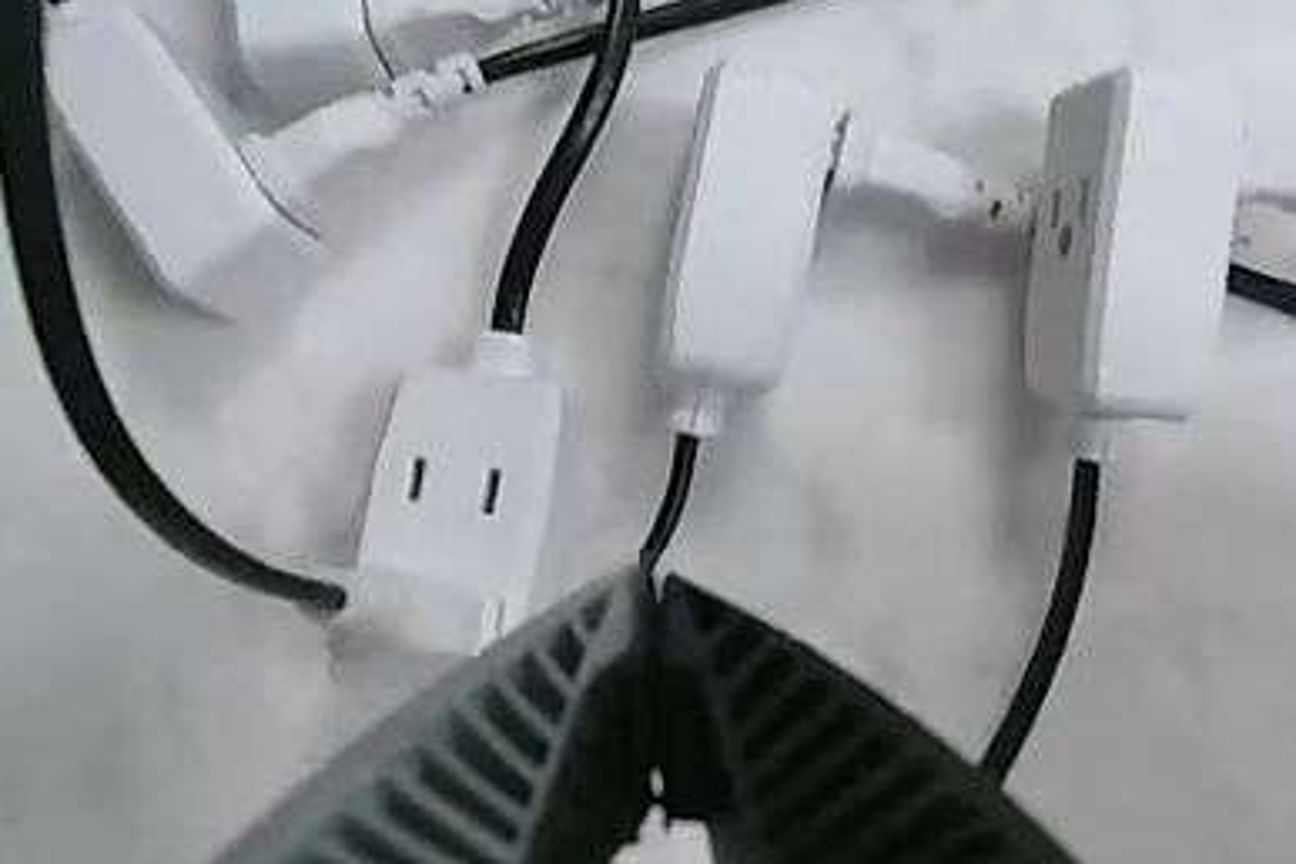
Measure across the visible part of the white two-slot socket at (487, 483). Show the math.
Physical size ≈ 2.7 cm
Edge pixels: (380, 457), (549, 499)
Size in pixels = √((549 - 380)² + (499 - 457)²) = 174 px
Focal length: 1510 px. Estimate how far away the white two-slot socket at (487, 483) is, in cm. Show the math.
Distance = focal length × physical size / size in pixels = 1510 × 2.7 / 174 = 23.4 cm
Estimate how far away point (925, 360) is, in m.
0.248
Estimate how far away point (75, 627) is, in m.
0.252
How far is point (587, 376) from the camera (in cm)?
25.2
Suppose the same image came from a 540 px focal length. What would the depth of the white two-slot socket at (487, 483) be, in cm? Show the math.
Distance = focal length × physical size / size in pixels = 540 × 2.7 / 174 = 8.4 cm
